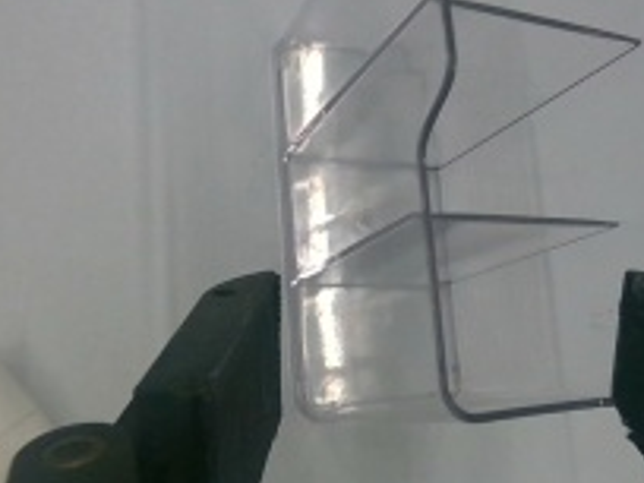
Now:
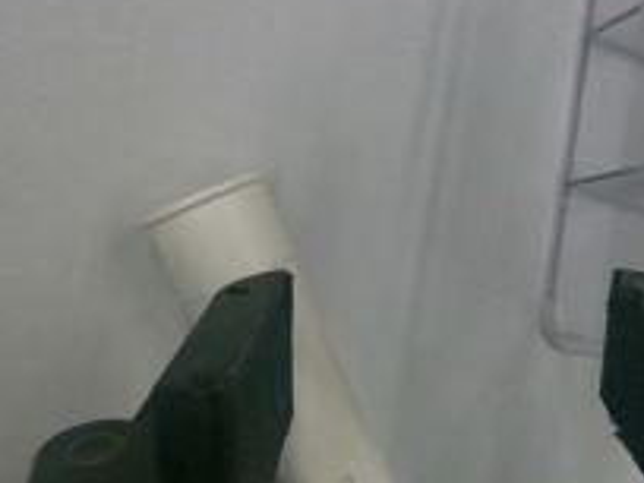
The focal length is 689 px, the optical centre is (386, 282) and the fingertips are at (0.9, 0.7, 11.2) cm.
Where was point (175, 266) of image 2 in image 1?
out of view
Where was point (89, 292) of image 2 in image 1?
out of view
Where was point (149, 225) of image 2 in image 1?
out of view
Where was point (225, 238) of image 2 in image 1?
out of view
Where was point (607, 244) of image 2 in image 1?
[341, 322]
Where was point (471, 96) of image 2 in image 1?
[190, 230]
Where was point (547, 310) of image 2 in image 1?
[300, 391]
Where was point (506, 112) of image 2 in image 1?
[224, 235]
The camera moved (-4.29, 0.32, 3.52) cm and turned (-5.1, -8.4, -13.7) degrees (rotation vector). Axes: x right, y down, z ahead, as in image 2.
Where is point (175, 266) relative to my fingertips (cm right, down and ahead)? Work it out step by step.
In image 1: out of view, so can't triangulate
Depth: about 13.0 cm
Right of the camera = (x - centre x) * depth / focal length = (175 - 386) * 13.0 / 689 = -4.0 cm
Down from the camera = (y - centre y) * depth / focal length = (266 - 282) * 13.0 / 689 = -0.3 cm
Offset = (right, down, depth) - fingertips = (-4.0, -0.3, 13.0) - (0.9, 0.7, 11.2) = (-4.9, -1.0, 1.8) cm
If I closed now, would that point be between the fingertips? no
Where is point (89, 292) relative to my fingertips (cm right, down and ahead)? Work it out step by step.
In image 1: out of view, so can't triangulate
Depth: about 14.1 cm
Right of the camera = (x - centre x) * depth / focal length = (89 - 386) * 14.1 / 689 = -6.1 cm
Down from the camera = (y - centre y) * depth / focal length = (292 - 282) * 14.1 / 689 = 0.2 cm
Offset = (right, down, depth) - fingertips = (-6.1, 0.2, 14.1) - (0.9, 0.7, 11.2) = (-7.0, -0.5, 2.9) cm
If I closed now, would that point be between the fingertips? no
